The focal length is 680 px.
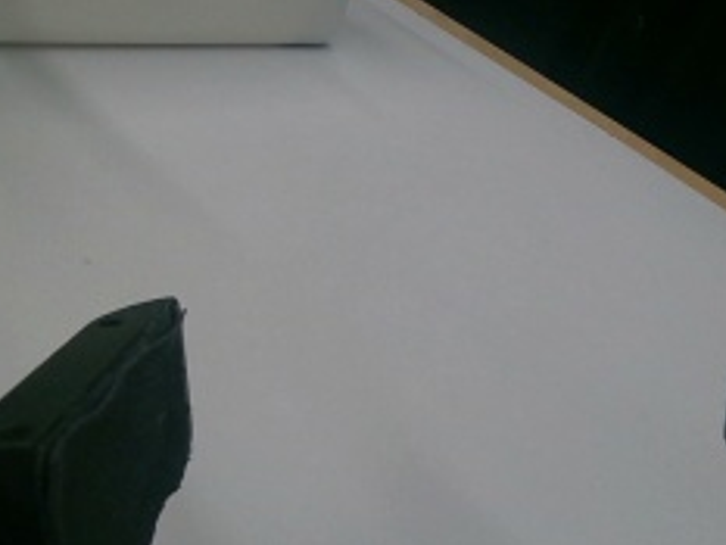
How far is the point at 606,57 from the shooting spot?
1.518 m

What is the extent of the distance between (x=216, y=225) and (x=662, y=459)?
0.614ft

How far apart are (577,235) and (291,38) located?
21.4 cm

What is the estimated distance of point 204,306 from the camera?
23.0 cm

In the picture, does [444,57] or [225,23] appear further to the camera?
[444,57]

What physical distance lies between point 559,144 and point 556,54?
1.246m

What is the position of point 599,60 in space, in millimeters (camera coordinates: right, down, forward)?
(542, -484, 1529)

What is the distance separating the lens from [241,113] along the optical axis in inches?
13.57

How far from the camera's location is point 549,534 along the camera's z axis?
0.198 meters

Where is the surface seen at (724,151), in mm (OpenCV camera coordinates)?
(970, -326, 1769)

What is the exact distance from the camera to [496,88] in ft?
1.605

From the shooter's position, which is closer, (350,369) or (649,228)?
(350,369)

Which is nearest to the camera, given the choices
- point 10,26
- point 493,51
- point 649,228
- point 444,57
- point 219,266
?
point 219,266

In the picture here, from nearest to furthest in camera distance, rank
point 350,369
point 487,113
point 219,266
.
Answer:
point 350,369 < point 219,266 < point 487,113

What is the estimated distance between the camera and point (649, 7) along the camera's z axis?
1.471 m

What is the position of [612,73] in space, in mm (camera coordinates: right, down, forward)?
(587, -469, 1573)

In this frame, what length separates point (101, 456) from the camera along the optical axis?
7.1 cm

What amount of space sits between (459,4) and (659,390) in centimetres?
149.8

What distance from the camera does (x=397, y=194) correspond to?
32.7 cm

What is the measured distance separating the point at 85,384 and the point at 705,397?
10.55 inches

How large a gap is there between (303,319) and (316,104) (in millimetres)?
177

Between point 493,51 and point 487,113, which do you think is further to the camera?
point 493,51

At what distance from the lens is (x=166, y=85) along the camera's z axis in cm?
34.4
